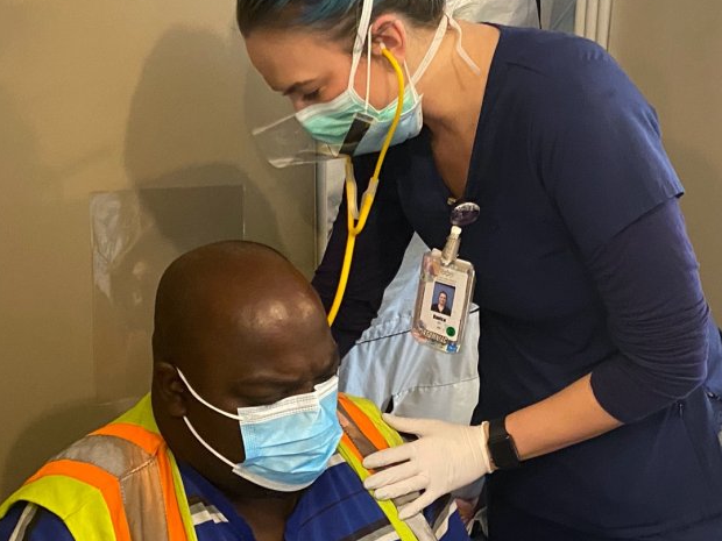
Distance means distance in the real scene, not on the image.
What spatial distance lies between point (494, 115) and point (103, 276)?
0.77m

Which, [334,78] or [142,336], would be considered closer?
[334,78]

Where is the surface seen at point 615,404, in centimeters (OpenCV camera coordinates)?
(35, 18, 128)

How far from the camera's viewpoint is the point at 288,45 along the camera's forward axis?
3.97 feet

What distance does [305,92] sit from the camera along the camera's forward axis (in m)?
1.26

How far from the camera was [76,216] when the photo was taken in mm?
1595

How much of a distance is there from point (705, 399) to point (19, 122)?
1.15 m

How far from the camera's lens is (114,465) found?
3.87 feet

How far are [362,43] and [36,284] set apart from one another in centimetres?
74

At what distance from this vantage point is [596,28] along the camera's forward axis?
1928 mm

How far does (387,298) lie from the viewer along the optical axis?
192cm

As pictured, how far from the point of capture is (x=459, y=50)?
4.19ft

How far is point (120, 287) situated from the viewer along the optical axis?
1668mm

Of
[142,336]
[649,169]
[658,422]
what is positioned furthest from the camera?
[142,336]

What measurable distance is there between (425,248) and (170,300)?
2.59 ft

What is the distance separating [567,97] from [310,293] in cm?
41

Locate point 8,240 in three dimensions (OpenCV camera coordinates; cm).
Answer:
(-58, -5, 155)

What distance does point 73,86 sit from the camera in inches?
60.5

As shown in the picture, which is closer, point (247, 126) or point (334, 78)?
point (334, 78)

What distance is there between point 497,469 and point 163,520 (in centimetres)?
53

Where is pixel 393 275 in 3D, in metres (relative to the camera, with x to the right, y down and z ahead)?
(0.06, 0.01, 1.65)

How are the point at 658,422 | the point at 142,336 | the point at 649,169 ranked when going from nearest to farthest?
the point at 649,169, the point at 658,422, the point at 142,336
